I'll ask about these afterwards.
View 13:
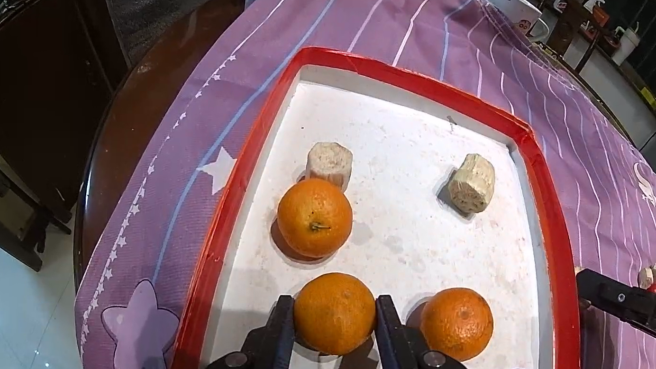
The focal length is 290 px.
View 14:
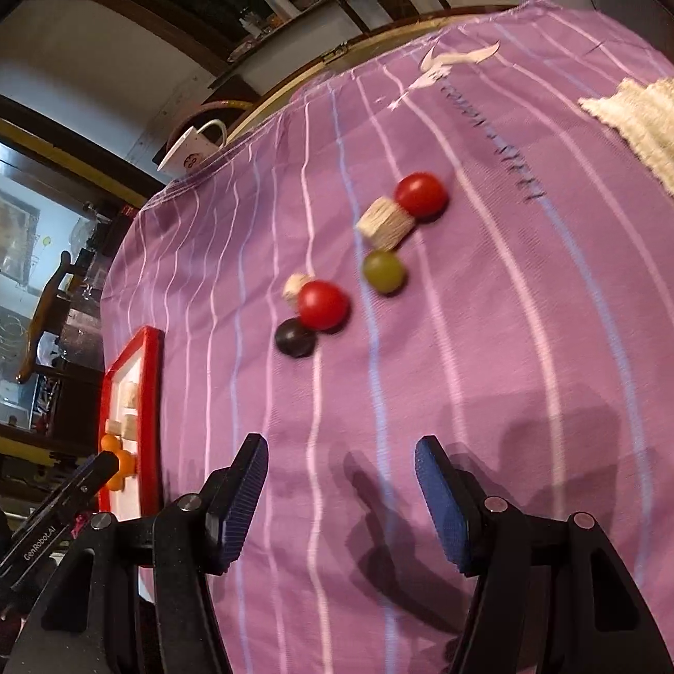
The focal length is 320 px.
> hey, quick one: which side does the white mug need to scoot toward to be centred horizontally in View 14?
right
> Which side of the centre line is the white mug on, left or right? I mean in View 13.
right
